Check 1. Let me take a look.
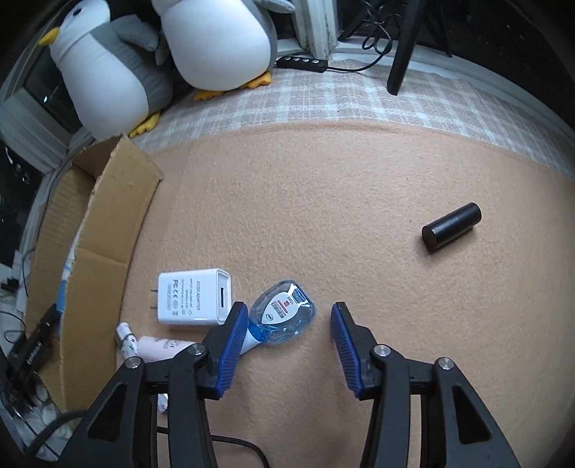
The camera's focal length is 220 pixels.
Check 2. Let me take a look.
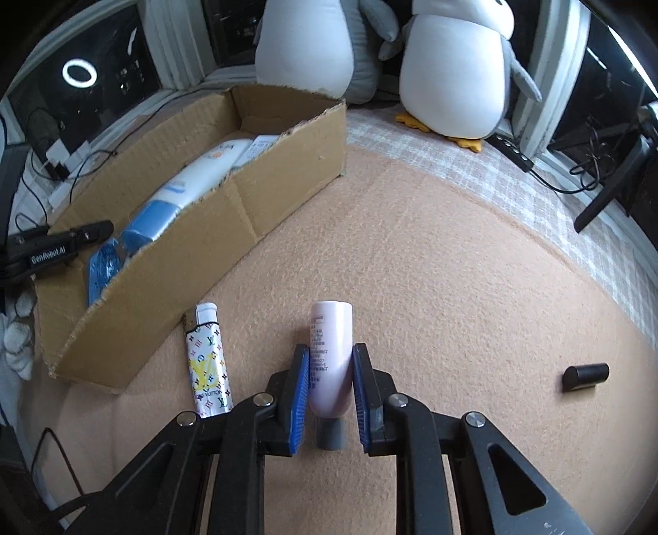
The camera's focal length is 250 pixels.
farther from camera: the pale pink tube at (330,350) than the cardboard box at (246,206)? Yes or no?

No

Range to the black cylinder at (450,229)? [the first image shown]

11.7 cm

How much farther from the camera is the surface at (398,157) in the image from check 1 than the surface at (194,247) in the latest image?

3.5 cm

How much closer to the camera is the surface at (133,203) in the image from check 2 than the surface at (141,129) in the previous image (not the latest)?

3.7 cm

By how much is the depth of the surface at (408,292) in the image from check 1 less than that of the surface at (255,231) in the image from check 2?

3.0 cm

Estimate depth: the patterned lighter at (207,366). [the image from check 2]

12.4 cm

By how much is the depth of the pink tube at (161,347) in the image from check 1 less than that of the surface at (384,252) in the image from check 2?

4.1 cm

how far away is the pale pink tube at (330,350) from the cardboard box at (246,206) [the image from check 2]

9.0 cm

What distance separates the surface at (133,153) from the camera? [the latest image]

16.7 cm

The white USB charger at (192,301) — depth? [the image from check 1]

12.3 cm

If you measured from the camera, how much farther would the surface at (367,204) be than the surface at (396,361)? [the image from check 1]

8.1 cm

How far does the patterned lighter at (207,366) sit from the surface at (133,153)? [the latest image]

21.9 cm

